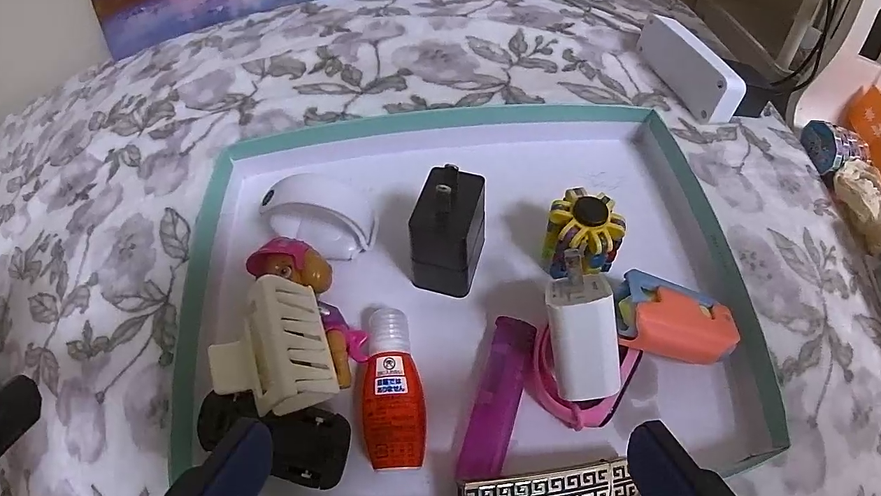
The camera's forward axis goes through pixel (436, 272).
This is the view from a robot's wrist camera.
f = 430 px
xyz of the puppy toy relative to the camera, in centimetres, axes x right, y down, z forward. -> [-7.0, -1.6, 19.6]
Give the position of the red bottle in the camera frame (x right, y down, z forward), in centimetres. -> [-2.4, 4.7, 17.9]
how far is the black adapter from the camera along each axis (x right, y down, z forward)? give three numbers in centimetres. -> [0.1, -2.6, 18.2]
